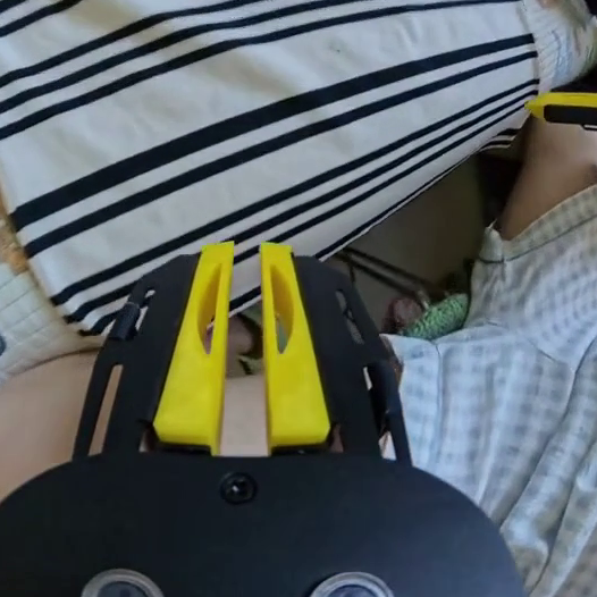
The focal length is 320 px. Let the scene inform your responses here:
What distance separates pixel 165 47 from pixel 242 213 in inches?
5.44

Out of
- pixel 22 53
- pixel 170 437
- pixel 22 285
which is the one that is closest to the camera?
pixel 170 437

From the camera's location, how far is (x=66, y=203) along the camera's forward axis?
179 mm

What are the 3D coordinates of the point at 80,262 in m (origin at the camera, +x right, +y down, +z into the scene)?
(-0.162, -0.021, 0.202)

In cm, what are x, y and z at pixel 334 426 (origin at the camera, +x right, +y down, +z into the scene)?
(0.9, 2.9, 7.1)

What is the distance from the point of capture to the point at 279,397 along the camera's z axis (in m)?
0.074

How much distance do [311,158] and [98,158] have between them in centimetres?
16.3

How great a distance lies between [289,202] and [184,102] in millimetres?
113

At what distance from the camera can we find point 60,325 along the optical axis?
0.712 ft

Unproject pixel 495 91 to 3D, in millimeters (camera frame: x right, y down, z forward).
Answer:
(248, -229, 294)

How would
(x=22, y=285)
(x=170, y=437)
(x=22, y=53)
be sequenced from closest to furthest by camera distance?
(x=170, y=437)
(x=22, y=53)
(x=22, y=285)

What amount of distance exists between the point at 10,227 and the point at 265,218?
7.89 inches

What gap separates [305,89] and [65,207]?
7.95 inches

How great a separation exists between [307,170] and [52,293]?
227mm

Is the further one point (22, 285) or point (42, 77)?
point (22, 285)

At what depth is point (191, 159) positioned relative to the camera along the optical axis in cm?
20.2

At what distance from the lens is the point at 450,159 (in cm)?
31.3

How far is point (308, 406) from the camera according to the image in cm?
7.3

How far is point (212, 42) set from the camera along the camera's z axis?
0.171m

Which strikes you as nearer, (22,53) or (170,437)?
(170,437)

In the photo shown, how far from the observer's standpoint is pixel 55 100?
0.483ft

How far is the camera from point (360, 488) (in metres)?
0.054
